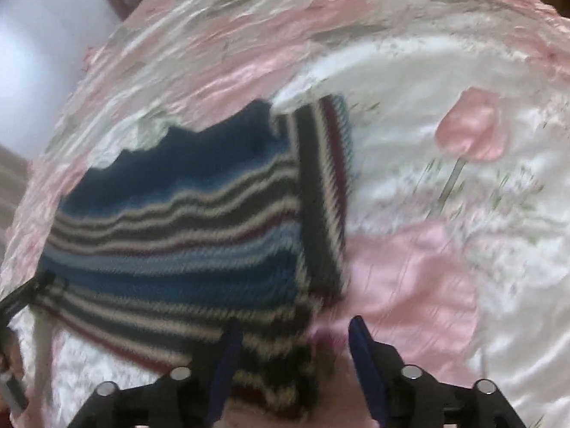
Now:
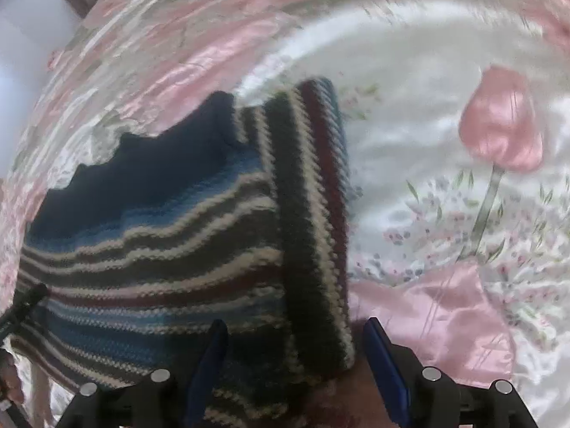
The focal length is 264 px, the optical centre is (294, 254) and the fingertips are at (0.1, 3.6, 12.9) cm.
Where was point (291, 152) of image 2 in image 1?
[312, 146]
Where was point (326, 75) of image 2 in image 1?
[342, 94]
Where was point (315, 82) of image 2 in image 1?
[333, 99]
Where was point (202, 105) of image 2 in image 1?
[244, 109]
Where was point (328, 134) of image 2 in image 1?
[339, 136]
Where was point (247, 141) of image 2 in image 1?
[280, 137]
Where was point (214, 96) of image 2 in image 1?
[254, 103]
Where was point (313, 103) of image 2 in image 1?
[331, 114]
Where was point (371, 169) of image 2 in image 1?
[368, 159]
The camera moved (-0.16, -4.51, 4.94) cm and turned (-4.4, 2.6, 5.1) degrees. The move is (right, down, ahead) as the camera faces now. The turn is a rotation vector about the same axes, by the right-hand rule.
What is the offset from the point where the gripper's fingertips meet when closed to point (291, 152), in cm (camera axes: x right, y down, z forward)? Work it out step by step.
In image 1: (312, 146)
Lens distortion: too large to triangulate
Estimated depth: about 14.0 cm
Right of the camera: about -0.1 cm
Down from the camera: about -5.7 cm
Offset = (right, down, depth) - fingertips = (-0.1, -5.7, 14.0) - (0.1, 3.6, 12.9) = (-0.2, -9.3, 1.1) cm
Between the fingers? no
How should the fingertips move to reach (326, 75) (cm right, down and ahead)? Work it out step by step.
In image 1: (342, 94)
Lens distortion: too large to triangulate
Estimated depth: about 16.3 cm
Right of the camera: about 2.4 cm
Down from the camera: about -13.3 cm
Offset = (right, down, depth) - fingertips = (2.4, -13.3, 16.3) - (0.1, 3.6, 12.9) = (2.3, -16.9, 3.4) cm
Between the fingers? no
